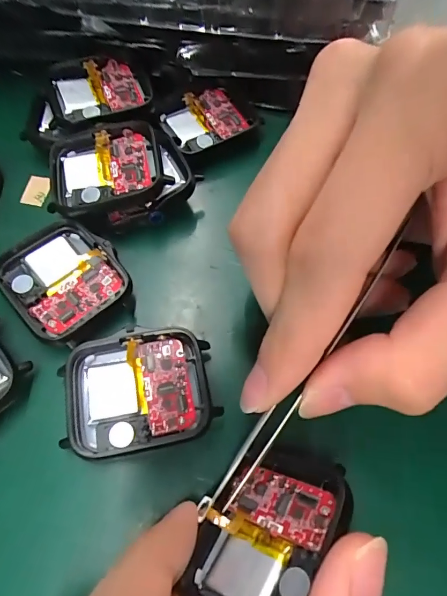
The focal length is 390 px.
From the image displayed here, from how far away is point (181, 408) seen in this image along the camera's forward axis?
12.4 centimetres

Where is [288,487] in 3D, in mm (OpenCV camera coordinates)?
(18, 52, 109)

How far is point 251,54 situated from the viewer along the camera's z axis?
0.580ft

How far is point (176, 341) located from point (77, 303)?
0.04 m

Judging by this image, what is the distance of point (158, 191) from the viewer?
0.492 ft

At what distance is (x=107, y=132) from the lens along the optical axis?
0.16 m

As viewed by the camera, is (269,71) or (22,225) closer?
(22,225)

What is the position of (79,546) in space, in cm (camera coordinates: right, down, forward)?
(-4.2, 7.2, 11.3)

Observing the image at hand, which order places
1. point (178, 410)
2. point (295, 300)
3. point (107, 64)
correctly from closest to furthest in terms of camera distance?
point (295, 300) → point (178, 410) → point (107, 64)

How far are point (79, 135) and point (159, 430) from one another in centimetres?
11.9

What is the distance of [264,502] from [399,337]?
58 mm

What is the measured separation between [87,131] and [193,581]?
15.9 centimetres

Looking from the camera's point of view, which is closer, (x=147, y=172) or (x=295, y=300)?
(x=295, y=300)

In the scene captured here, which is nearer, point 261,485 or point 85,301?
point 261,485

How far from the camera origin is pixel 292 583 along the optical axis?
0.09 meters

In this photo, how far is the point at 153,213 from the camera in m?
0.15

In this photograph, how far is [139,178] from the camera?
0.495ft

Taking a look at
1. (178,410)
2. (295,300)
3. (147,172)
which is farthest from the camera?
(147,172)

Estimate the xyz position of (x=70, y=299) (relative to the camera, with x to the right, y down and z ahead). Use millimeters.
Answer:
(-54, 1, 138)

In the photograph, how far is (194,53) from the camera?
179 mm

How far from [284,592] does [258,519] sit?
1.9cm

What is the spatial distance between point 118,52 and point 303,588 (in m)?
0.21

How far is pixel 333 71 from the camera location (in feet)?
0.35
